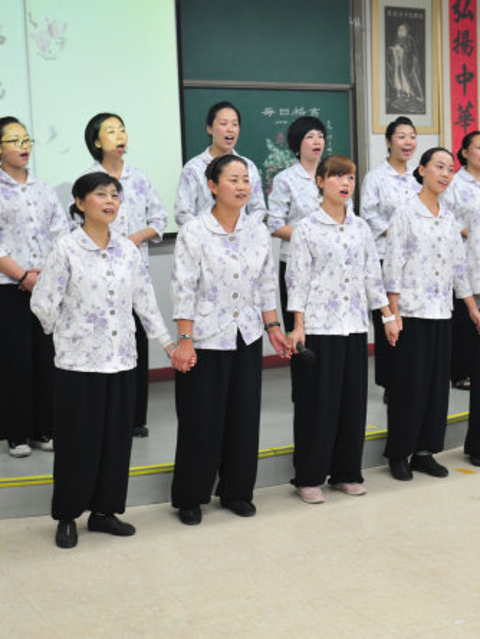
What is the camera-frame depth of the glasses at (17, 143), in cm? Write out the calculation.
Opposite edges: (0, 142), (33, 143)
True size across the line of sight ~ 17.4 cm
Size in pixels = sqrt((33 - 0)**2 + (143 - 142)**2) = 33 px
Focal length ~ 1100 px
Depth = focal length * true size / size in pixels = 1100 * 17.4 / 33 = 580.0 cm
